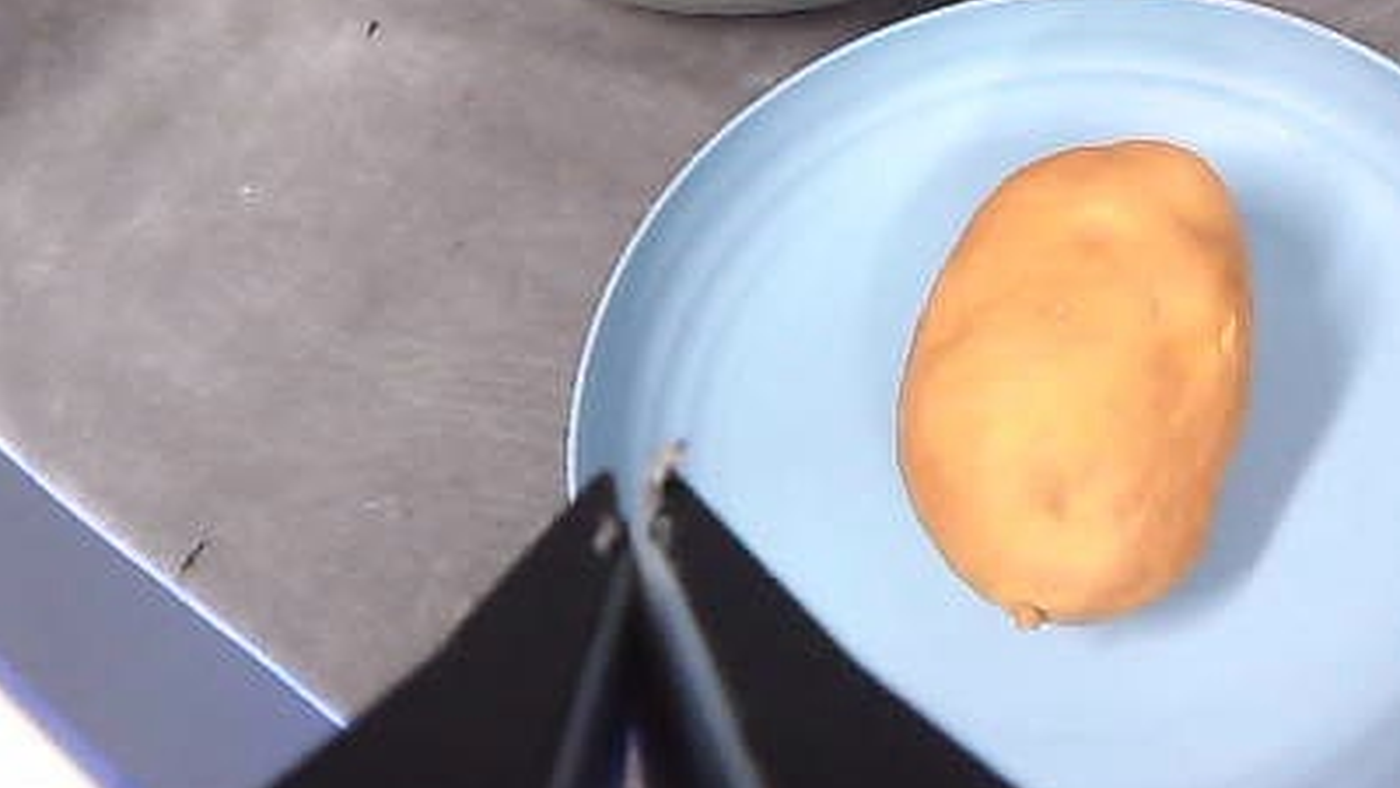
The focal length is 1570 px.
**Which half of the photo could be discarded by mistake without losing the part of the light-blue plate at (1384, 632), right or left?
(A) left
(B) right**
(A)

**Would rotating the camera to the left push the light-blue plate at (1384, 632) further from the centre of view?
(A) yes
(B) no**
(A)

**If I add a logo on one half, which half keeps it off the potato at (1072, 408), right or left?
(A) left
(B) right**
(A)

